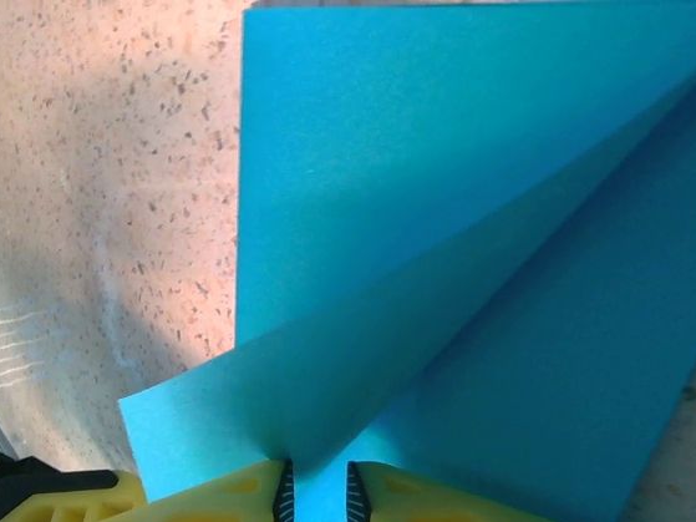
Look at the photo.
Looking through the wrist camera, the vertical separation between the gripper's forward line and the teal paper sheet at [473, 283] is 41 millimeters up.
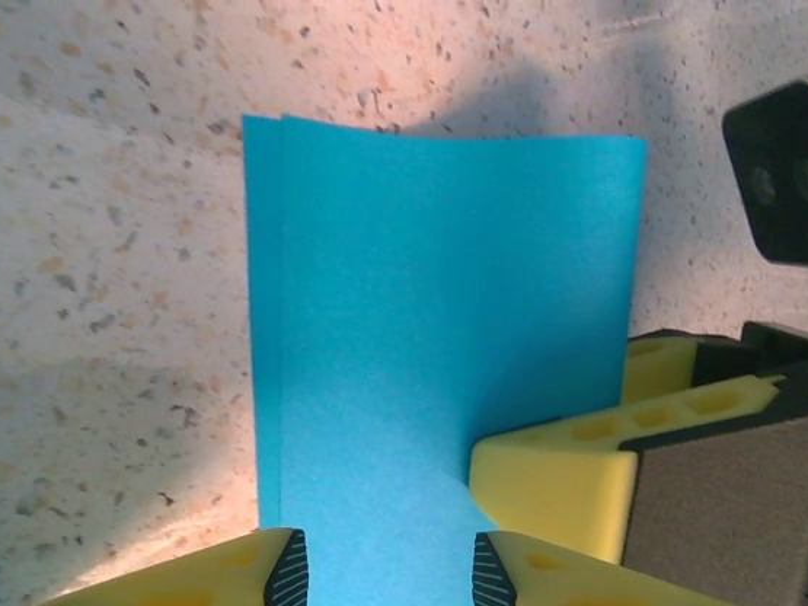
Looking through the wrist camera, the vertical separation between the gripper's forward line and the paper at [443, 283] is 30 millimeters up.
